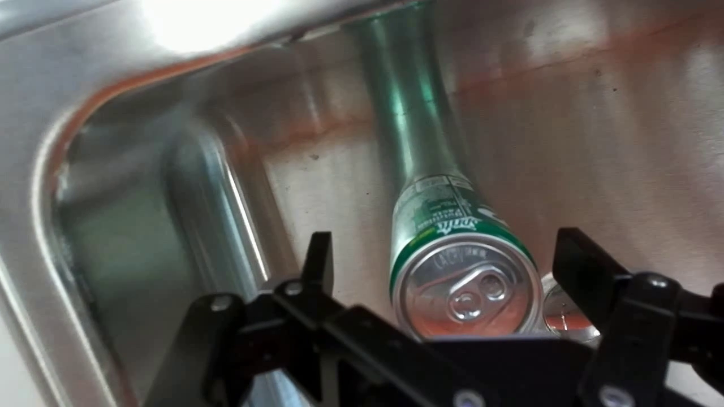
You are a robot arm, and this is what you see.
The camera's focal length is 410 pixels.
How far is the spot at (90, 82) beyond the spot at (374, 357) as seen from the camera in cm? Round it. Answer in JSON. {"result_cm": 5}
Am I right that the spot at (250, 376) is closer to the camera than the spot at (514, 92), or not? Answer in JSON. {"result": true}
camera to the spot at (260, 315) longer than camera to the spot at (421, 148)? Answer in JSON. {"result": false}
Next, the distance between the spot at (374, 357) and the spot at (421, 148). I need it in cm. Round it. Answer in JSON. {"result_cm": 18}
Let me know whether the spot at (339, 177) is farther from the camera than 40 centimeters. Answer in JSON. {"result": false}
